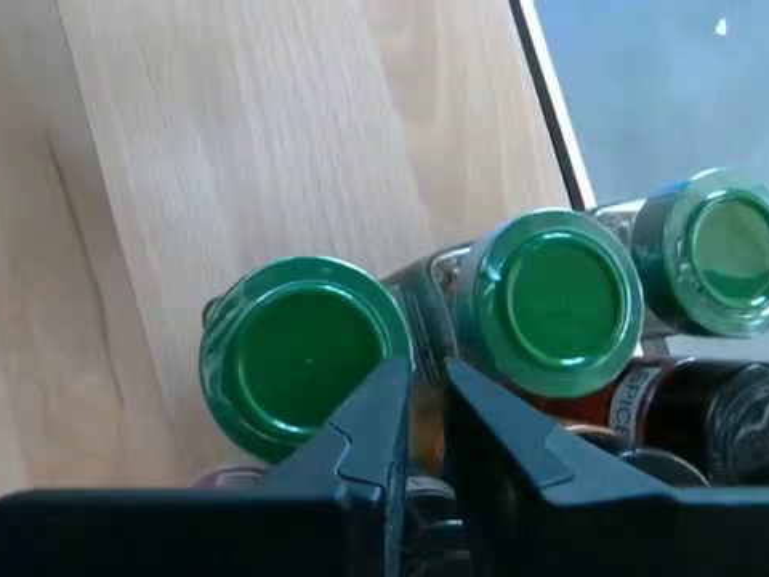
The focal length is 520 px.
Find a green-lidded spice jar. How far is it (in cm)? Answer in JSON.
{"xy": [707, 234], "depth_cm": 13.1}
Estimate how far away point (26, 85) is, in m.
0.24
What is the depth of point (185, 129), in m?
0.21
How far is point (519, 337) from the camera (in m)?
0.12
